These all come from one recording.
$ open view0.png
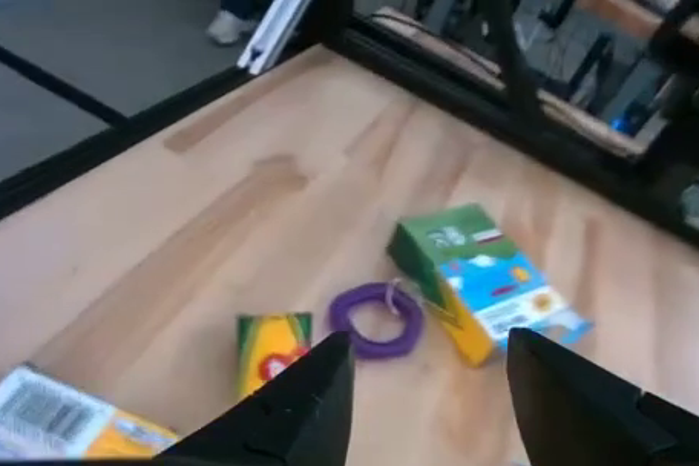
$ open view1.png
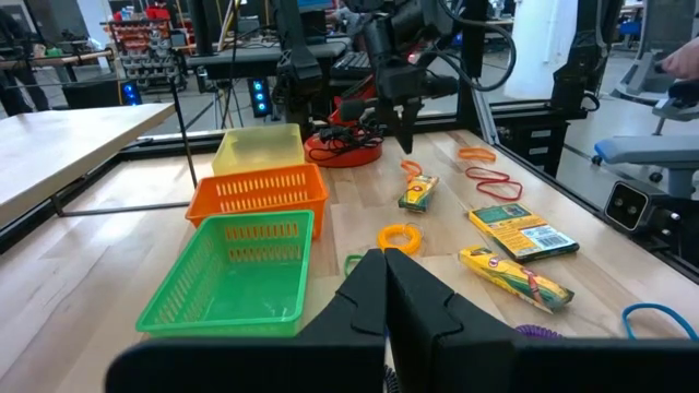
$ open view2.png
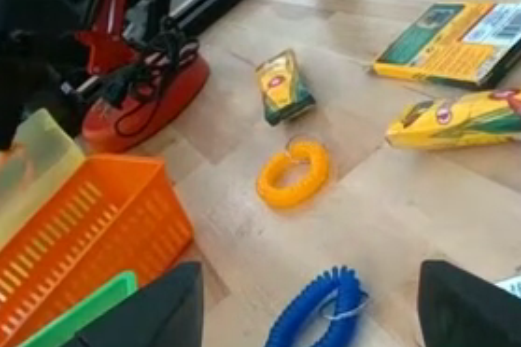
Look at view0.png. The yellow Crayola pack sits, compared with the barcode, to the right in the photo.
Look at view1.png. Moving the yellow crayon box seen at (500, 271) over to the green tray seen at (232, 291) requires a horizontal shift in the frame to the left.
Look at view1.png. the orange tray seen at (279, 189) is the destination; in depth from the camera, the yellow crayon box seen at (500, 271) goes farther
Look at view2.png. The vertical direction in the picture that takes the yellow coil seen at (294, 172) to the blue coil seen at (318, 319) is down.
